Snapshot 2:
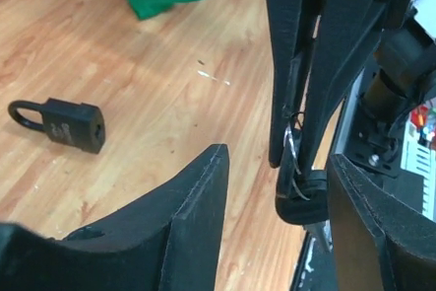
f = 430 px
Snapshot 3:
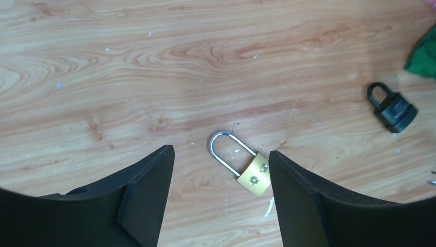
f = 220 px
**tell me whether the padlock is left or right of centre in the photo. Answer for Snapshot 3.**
right

